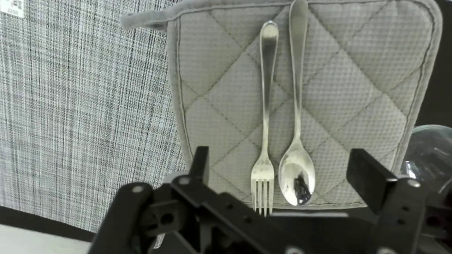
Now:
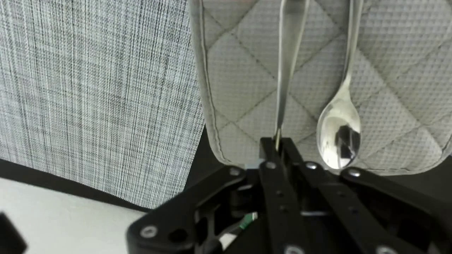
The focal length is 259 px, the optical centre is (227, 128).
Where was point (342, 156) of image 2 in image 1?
[300, 195]
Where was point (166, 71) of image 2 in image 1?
[151, 118]
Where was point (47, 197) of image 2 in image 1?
[32, 239]
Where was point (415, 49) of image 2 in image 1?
[348, 109]
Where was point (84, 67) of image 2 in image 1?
[76, 116]
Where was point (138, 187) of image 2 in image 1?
hidden
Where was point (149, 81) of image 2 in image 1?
[136, 127]
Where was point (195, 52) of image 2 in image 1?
[175, 111]
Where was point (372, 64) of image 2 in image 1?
[317, 120]
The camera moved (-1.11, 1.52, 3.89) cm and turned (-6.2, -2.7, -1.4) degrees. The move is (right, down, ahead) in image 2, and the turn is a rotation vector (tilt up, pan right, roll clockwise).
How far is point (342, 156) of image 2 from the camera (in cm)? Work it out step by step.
Same point in image 1: (300, 195)
Lens distortion: small
Without the rotation = (300, 195) rotated by (6.2, 2.7, 1.4) degrees = (310, 168)
Parallax in x = 310 - 342 = -32 px
Pixels from centre = 310 - 227 = 83 px
Depth = (focal length * move right - pixels from centre * move ahead) / parallax = (259 * (-1.11) - 83 * 3.89) / (-32) = (-287.49 - 322.87) / (-32) = -610.36 / (-32) = 19.1 cm
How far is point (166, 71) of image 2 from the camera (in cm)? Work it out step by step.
Same point in image 1: (151, 118)
Lens distortion: small
Without the rotation = (151, 118) rotated by (6.2, 2.7, 1.4) degrees = (164, 88)
Parallax in y = 88 - 71 = 17 px
Pixels from centre = 88 - 128 = -40 px
Depth = (focal length * move down - pixels from centre * move ahead) / parallax = (259 * 1.52 - (-40) * 3.89) / 17 = (393.68 - (-155.6)) / 17 = 549.28 / 17 = 32.3 cm
